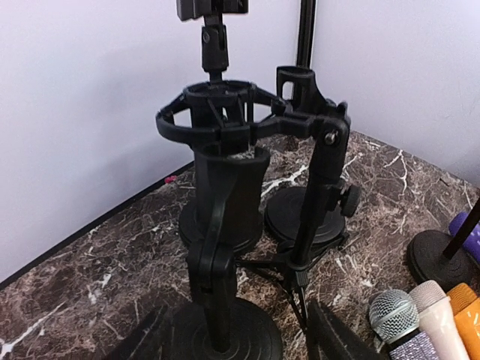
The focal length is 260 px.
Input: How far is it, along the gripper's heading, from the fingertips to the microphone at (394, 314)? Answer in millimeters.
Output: 55 mm
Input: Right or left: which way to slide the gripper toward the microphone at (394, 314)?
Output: right
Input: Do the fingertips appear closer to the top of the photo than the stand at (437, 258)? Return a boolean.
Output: false
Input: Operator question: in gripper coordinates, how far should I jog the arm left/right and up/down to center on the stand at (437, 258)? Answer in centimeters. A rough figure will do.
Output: right 26 cm; down 11 cm
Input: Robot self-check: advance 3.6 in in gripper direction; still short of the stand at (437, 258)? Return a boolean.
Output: true
